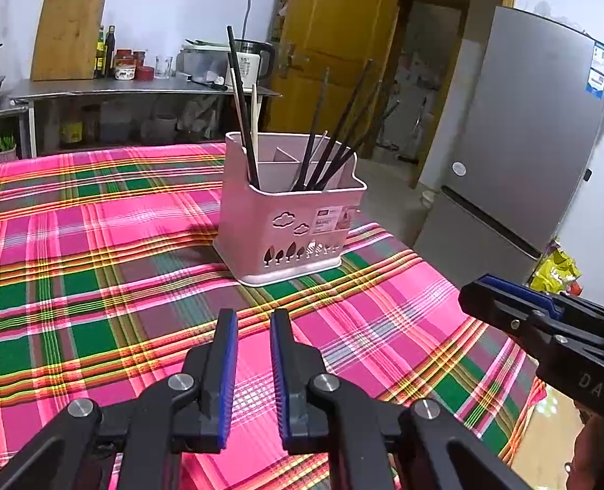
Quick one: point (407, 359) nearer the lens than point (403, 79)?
yep
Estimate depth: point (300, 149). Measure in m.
roughly 0.402 metres
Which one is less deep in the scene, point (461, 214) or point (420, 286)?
point (420, 286)
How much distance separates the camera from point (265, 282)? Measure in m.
roughly 0.359 metres
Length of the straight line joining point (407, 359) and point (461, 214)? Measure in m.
roughly 0.995 metres
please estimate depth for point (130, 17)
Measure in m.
roughly 1.156 metres
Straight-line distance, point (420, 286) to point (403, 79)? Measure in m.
roughly 3.748 metres
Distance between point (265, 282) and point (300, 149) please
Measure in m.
roughly 0.172 metres
